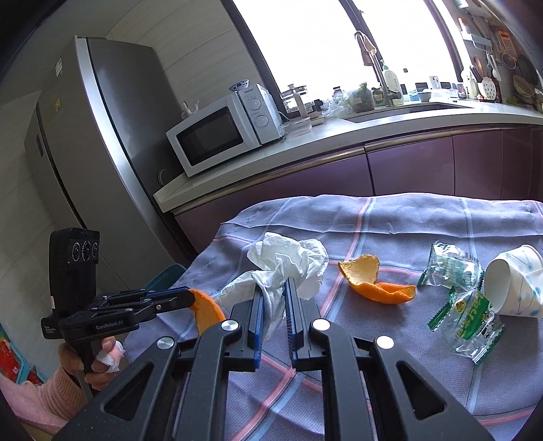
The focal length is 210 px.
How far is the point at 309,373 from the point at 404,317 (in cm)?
10.2

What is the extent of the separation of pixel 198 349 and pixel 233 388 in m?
0.144

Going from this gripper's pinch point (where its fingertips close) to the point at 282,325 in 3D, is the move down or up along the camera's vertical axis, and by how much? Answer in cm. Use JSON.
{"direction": "down", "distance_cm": 6.0}

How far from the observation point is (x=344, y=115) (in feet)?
2.847

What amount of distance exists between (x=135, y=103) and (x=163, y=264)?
73.3cm

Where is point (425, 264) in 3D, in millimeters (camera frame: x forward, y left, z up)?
(190, -175, -34)

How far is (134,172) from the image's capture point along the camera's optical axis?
0.634 meters

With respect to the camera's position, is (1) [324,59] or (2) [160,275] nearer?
(2) [160,275]

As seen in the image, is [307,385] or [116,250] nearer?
[307,385]

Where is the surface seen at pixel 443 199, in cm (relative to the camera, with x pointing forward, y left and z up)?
(23.4, -26.0, 5.3)

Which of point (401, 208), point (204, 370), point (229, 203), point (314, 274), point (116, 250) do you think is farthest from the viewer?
point (116, 250)

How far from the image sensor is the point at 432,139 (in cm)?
45.2

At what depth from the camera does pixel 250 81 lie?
893 mm

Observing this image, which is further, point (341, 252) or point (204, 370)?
point (341, 252)

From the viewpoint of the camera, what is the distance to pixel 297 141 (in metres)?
0.615

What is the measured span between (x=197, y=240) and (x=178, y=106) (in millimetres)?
821

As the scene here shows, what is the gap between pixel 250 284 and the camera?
4.65 inches

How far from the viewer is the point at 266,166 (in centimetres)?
59.6

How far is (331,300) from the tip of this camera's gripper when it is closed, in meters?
0.109

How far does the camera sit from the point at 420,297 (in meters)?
0.164

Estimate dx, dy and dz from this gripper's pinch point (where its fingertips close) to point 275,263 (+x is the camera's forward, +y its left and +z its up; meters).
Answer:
(-0.002, -0.001, 0.019)

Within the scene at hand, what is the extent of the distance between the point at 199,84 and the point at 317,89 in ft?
2.193

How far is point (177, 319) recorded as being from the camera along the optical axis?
0.272 metres

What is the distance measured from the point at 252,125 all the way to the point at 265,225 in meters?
0.520

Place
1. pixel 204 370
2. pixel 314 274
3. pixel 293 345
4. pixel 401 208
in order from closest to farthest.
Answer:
pixel 204 370 < pixel 293 345 < pixel 314 274 < pixel 401 208

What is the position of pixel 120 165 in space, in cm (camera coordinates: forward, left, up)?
(57.3, 54.3, 24.7)

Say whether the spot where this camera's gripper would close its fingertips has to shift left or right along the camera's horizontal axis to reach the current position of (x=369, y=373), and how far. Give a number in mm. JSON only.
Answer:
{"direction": "right", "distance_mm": 34}
